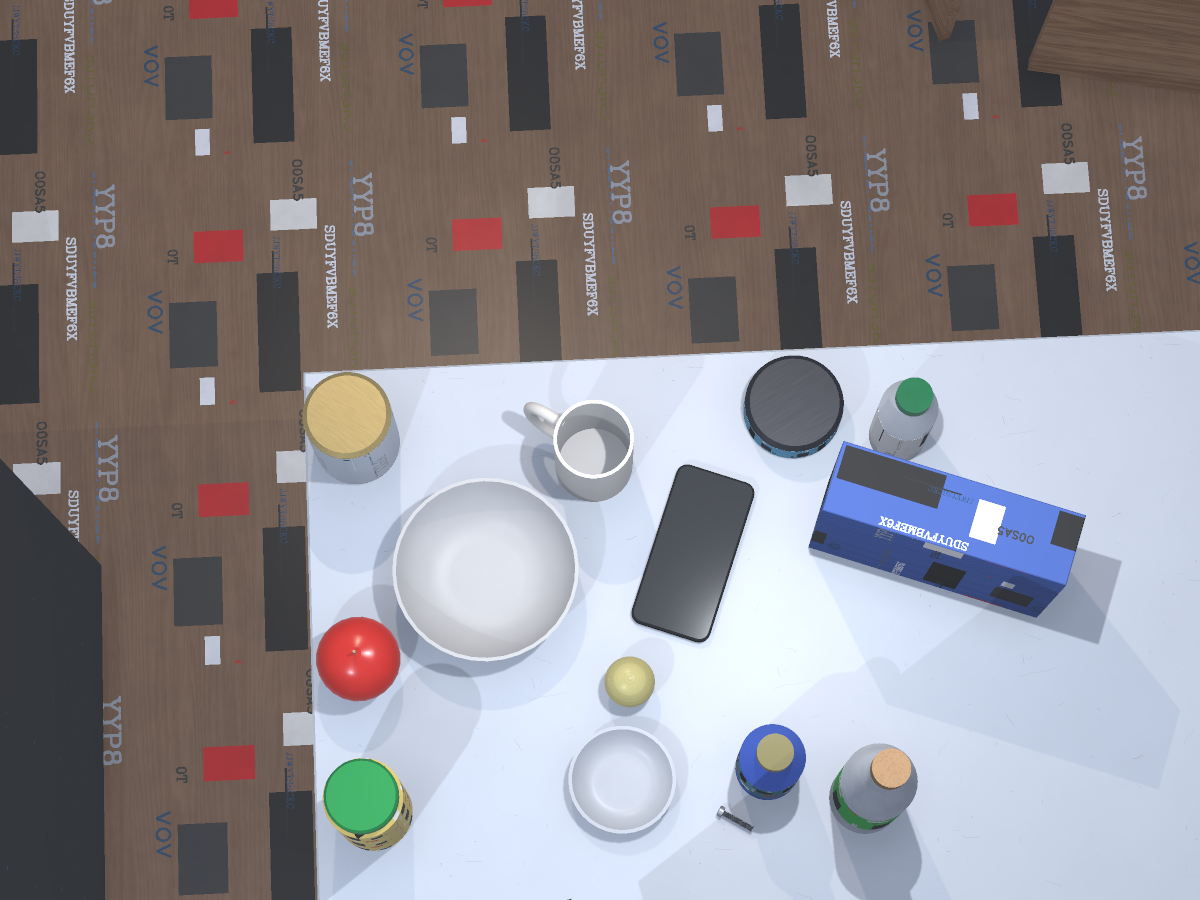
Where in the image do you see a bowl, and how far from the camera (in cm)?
[622, 779], 242.6 cm

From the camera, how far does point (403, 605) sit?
2420 millimetres

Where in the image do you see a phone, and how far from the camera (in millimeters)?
[693, 553], 2464 millimeters

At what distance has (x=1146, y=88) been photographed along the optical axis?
3.52 m

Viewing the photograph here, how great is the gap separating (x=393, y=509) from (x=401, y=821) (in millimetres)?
289

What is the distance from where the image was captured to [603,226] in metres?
3.48

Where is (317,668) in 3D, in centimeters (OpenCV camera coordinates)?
(-23.7, 18.3, 241.2)

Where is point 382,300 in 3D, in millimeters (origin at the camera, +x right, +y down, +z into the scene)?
(-261, -180, 3462)

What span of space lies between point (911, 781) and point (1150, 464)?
402 millimetres

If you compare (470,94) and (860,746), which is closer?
(860,746)

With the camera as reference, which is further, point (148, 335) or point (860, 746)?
point (148, 335)

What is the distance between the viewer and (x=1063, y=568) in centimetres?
230.4

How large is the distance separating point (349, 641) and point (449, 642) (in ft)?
0.29

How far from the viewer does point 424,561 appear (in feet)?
8.06

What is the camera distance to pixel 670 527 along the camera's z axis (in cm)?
246.9

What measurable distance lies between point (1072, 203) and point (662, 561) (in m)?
1.21

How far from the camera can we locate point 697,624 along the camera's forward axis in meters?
2.45

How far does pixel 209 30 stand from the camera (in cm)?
353.7
